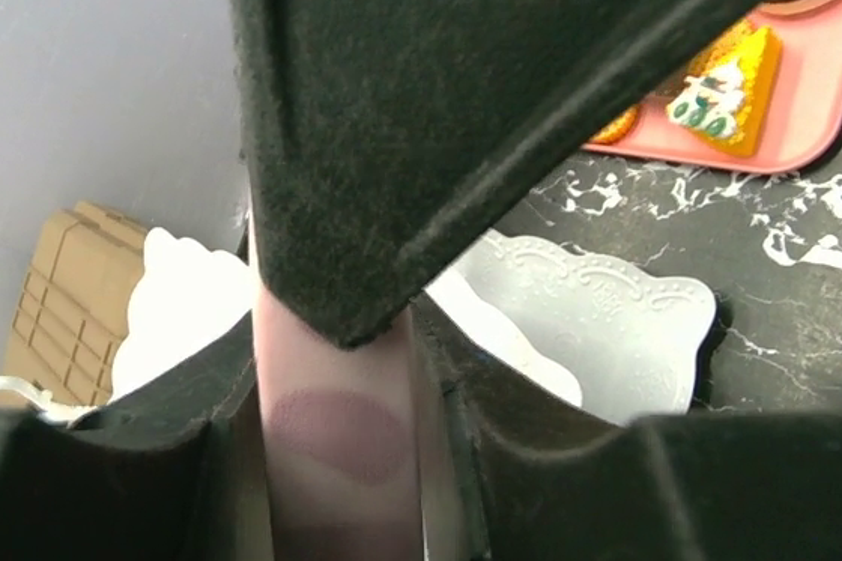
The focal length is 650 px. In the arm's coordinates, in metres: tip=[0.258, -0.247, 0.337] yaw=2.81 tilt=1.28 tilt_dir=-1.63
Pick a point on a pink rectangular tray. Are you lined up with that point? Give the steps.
Pink rectangular tray: at (826, 35)
Where the gripper would land, going straight down: (720, 370)
Gap right in the image ≈ 0.085 m
Gap up in the image ≈ 0.186 m
Image right, in the arm's axes = (cos(yaw), sin(yaw)) = (cos(2.81), sin(2.81)) = (-0.946, 0.326)
Image up, in the arm's axes = (-sin(yaw), cos(yaw)) = (-0.326, -0.946)
Move = gap right × image right + gap up × image up = 0.085 × (-0.946, 0.326) + 0.186 × (-0.326, -0.946) = (-0.141, -0.148) m
New position = tip + move = (0.258, -0.247) + (-0.141, -0.148) = (0.117, -0.395) m
Distance to move = √((-0.141)² + (-0.148)²) = 0.204 m
Lined up (within 0.02 m)? 0.204 ≥ 0.02, so no
